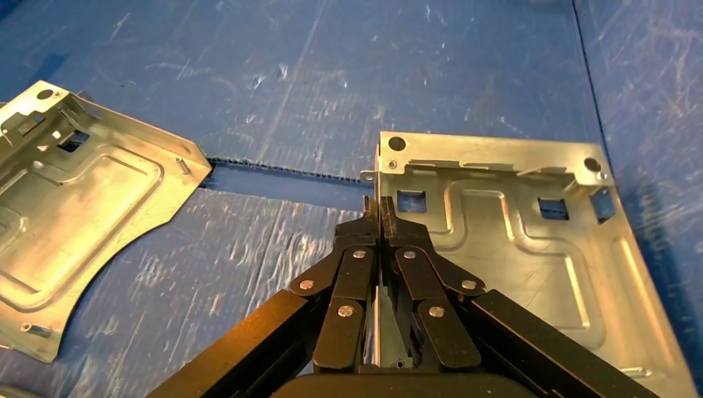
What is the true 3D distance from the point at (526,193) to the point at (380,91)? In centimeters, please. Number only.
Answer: 12.5
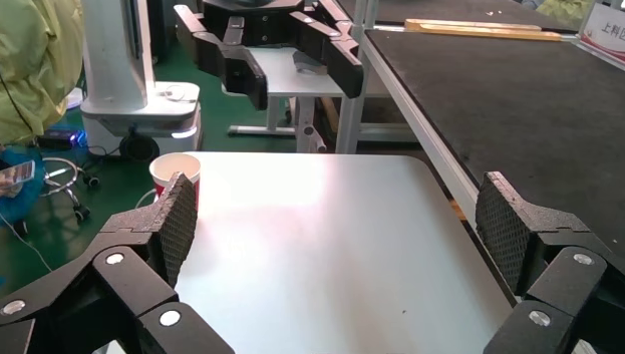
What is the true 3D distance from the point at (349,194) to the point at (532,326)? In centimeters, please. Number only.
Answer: 80.1
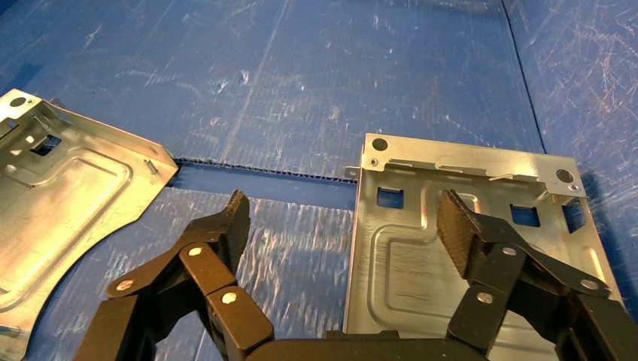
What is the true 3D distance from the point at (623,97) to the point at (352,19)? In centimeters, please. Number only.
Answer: 21.2
